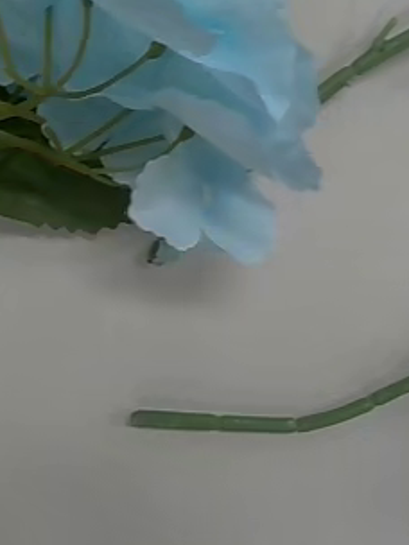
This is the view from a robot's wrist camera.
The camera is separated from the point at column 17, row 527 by 24 cm.
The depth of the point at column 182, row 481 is 26 cm.
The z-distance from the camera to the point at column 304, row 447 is 28 cm.
